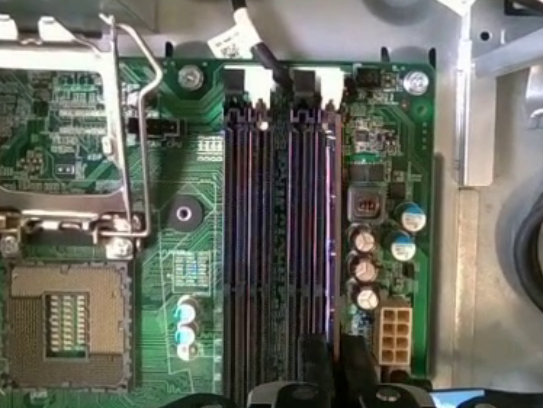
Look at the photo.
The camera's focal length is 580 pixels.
The ram at pixel (x=333, y=254) has a depth from the camera of 17.3 centimetres.
The point at (x=537, y=298) is at a depth of 19.5 centimetres.
The estimated depth of the open CPU socket at pixel (x=60, y=321) from the camera is 18.9 centimetres.
The distance between the camera and the point at (x=497, y=244) comes out to 20.0 centimetres.
